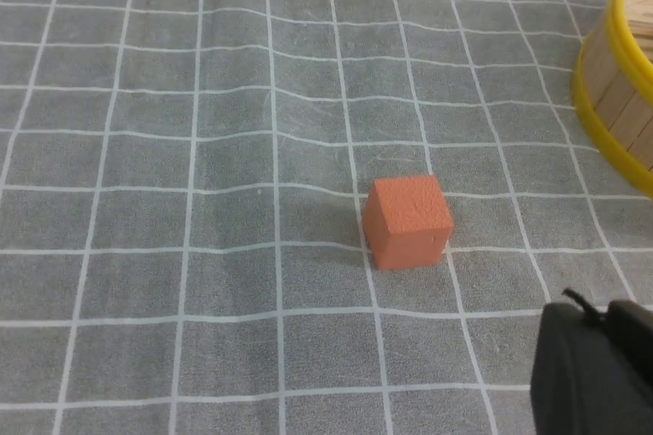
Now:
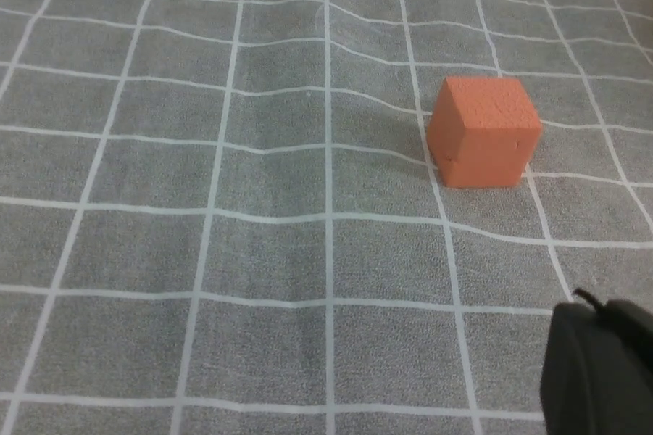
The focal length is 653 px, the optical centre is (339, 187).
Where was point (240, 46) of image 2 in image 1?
[198, 141]
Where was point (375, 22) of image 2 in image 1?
[317, 100]
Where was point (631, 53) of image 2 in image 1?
[543, 112]
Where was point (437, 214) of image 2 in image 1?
[369, 302]
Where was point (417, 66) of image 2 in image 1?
[354, 146]
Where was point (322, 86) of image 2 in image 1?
[271, 182]
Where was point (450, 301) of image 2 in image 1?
[379, 382]
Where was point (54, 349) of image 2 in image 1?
out of view
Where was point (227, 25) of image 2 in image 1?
[185, 120]
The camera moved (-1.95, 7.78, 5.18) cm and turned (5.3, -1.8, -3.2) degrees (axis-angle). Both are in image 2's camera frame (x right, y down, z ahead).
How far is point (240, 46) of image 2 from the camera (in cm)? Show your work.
Match in image 1: (198, 141)
Lens distortion: small
Without the rotation = (198, 141) rotated by (-5.3, 1.8, 3.2) degrees = (221, 194)
Parallax in y = 194 - 46 = 148 px
Pixels from centre = 194 - 187 = 7 px
Depth = (focal length · move down - pixels from centre · move ahead) / parallax = (653 · 7.78 - 7 · 5.18) / 148 = (5080.34 - 36.26) / 148 = 5044.08 / 148 = 34.1 cm
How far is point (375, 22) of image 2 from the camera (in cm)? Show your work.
Match in image 1: (317, 100)
Lens distortion: small
Without the rotation = (317, 100) rotated by (-5.3, 1.8, 3.2) degrees = (341, 160)
Parallax in y = 160 - 22 = 138 px
Pixels from centre = 160 - 187 = -27 px
Depth = (focal length · move down - pixels from centre · move ahead) / parallax = (653 · 7.78 - (-27) · 5.18) / 138 = (5080.34 - (-139.86)) / 138 = 5220.2 / 138 = 37.8 cm
